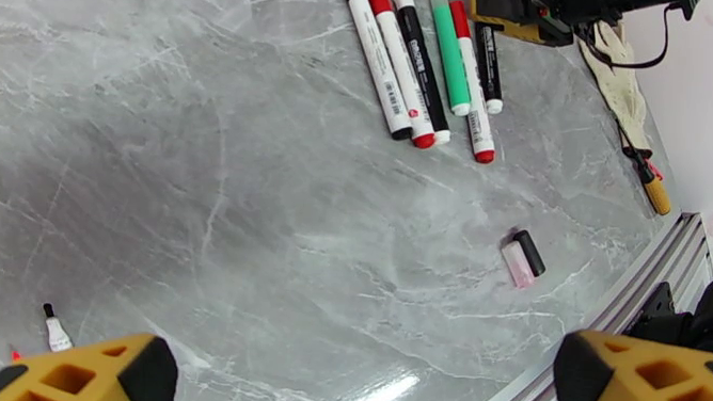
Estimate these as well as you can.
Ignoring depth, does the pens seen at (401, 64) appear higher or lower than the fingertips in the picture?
higher
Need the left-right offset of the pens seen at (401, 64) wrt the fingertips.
right: 2.3 cm
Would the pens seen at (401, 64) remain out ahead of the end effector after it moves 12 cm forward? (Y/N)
Y
